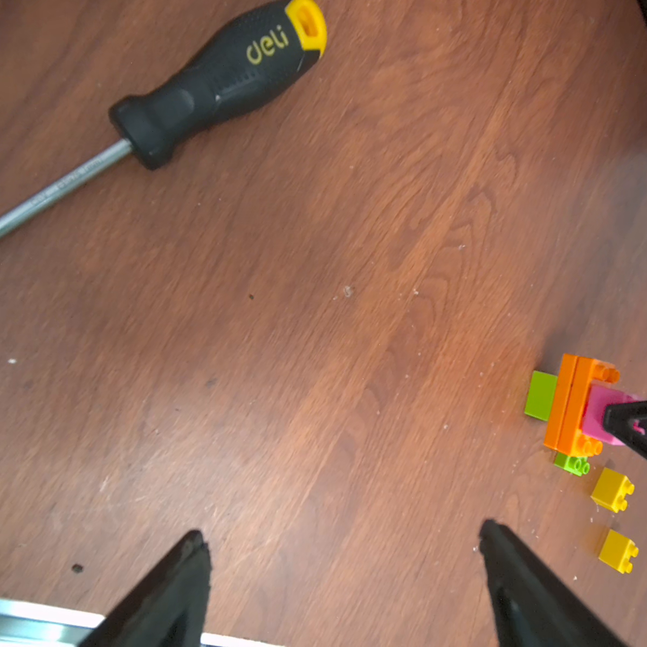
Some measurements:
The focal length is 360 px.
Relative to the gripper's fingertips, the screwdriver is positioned 0.03 metres to the left, 0.12 metres up and 0.10 metres forward.
